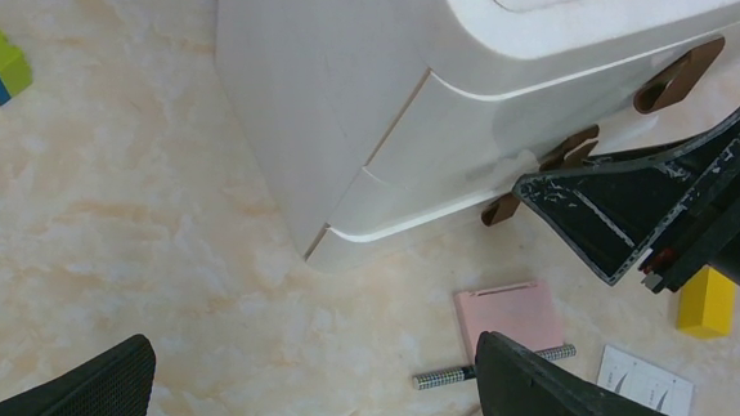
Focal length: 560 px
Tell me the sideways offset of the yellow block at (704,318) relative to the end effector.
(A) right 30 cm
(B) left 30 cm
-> A
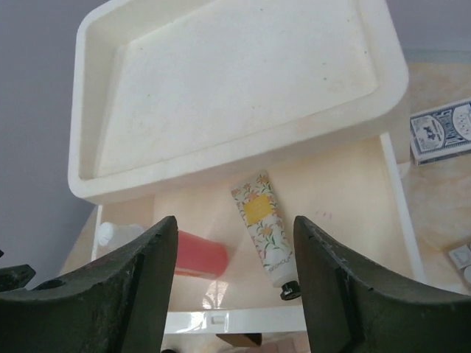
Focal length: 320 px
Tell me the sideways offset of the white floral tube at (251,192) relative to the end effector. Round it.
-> Right 1 cm.
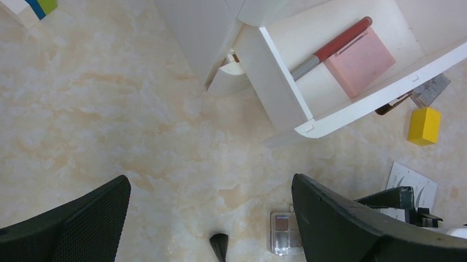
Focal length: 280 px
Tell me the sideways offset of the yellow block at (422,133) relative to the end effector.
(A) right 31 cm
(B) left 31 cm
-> A
